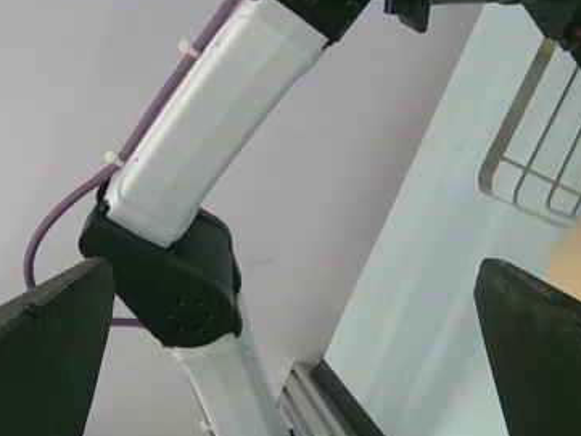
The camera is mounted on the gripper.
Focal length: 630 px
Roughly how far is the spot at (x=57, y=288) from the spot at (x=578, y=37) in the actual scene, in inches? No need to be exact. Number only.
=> 15
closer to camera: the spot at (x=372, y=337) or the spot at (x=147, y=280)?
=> spot at (x=147, y=280)
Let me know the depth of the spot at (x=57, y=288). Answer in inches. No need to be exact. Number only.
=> 5
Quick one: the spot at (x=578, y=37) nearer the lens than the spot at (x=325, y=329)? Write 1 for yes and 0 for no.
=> 1
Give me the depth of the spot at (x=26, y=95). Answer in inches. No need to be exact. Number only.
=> 31
